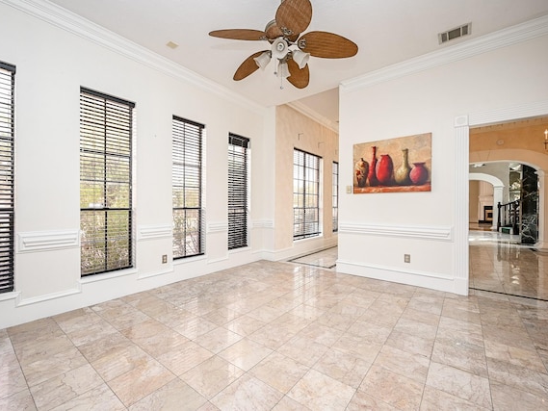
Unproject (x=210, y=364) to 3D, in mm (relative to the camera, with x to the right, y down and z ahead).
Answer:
(-510, 1265, 2025)

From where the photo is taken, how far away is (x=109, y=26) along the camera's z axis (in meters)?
3.16

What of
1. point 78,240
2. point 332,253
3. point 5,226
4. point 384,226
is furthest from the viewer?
point 332,253

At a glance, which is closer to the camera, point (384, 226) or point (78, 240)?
point (78, 240)

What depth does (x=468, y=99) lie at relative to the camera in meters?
3.74

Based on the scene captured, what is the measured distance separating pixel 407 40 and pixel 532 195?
26.3 ft

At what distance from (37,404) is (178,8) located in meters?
3.78

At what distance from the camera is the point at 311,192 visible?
7248 mm

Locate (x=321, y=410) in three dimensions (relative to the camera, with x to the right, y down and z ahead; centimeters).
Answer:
(29, 126, 159)

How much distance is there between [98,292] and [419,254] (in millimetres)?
4596

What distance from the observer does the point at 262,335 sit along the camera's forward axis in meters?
2.49

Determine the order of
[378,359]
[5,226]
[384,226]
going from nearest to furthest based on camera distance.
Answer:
[378,359] < [5,226] < [384,226]

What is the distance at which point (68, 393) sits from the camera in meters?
1.67

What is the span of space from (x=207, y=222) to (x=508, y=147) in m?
9.00

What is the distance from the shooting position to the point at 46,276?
9.18ft

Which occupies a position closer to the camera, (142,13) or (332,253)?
(142,13)

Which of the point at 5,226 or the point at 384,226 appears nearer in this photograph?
the point at 5,226

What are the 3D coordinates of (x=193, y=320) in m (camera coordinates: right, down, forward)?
(-0.90, 1.26, 2.79)

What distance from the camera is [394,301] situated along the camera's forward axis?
11.2 feet

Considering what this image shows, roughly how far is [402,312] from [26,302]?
4188mm

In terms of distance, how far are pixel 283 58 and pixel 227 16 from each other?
0.95m

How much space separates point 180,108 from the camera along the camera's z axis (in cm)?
417

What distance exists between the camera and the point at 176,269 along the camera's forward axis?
4.11m
